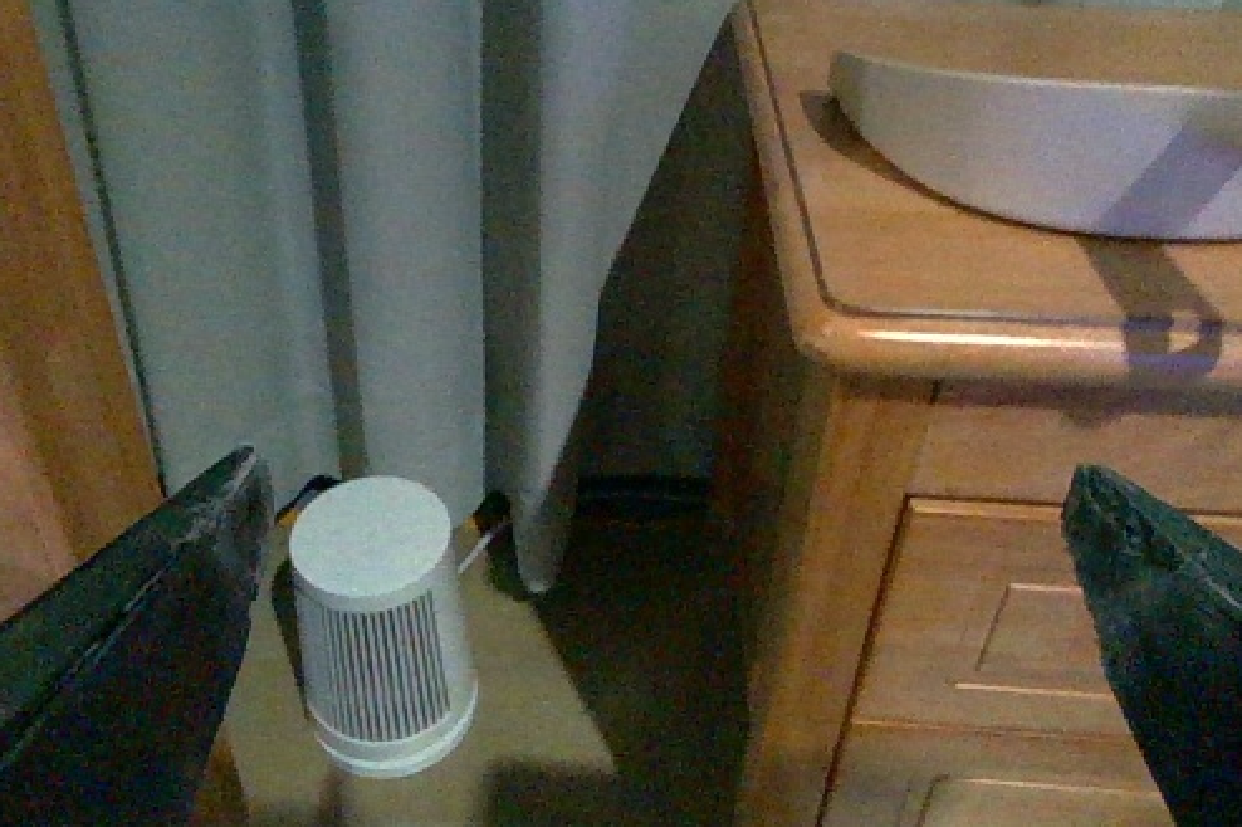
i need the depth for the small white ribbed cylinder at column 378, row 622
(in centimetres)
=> That's 73.2 centimetres.
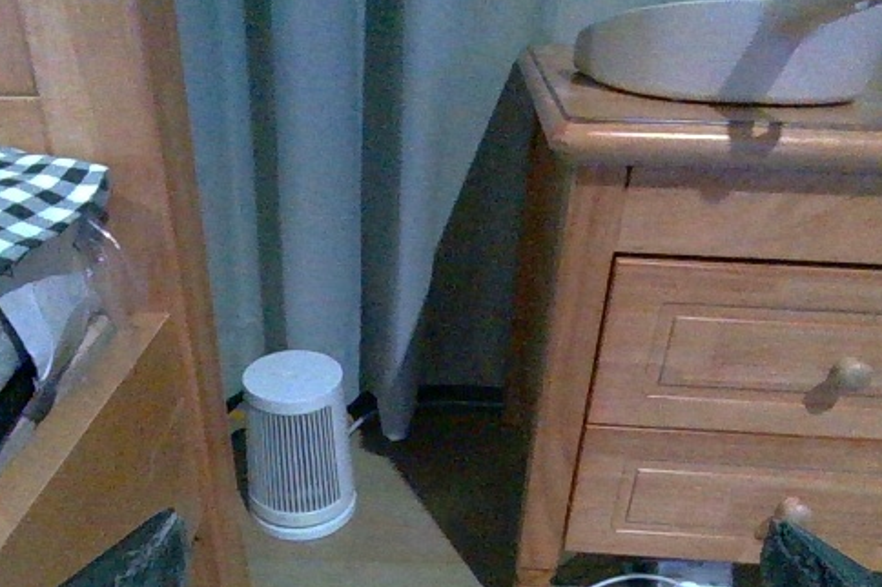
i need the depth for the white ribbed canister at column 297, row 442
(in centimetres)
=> That's 82.2 centimetres.
